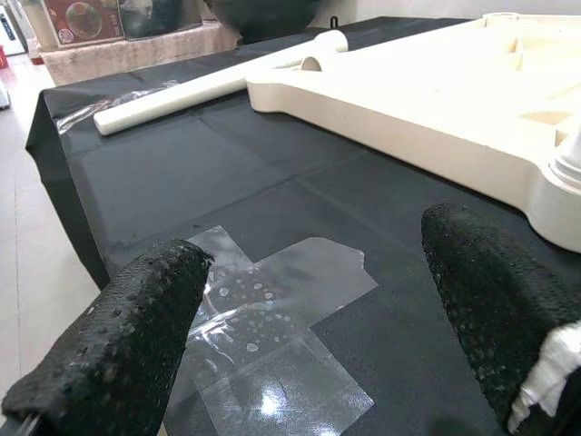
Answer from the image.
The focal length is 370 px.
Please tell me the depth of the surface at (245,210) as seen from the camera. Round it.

Estimated at 10in.

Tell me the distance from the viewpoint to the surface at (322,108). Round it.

It's 14in away.

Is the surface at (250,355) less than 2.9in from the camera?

nope

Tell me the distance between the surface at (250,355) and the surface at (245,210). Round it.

About 5in, straight-line.

